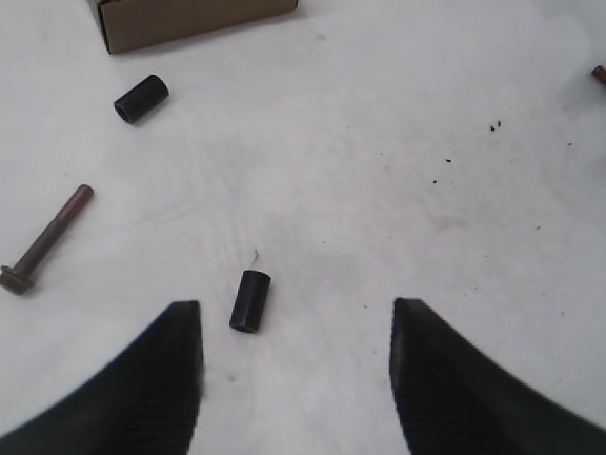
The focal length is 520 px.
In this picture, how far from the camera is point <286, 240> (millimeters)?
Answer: The camera is 334 millimeters from point <286, 240>.
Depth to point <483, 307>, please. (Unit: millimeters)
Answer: That's 345 millimeters.
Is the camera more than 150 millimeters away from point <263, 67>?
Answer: yep
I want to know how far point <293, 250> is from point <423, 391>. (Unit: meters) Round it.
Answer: I get 0.24 meters.
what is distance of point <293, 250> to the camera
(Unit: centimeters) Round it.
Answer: It's roughly 33 centimeters from the lens.
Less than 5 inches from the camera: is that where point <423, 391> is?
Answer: yep
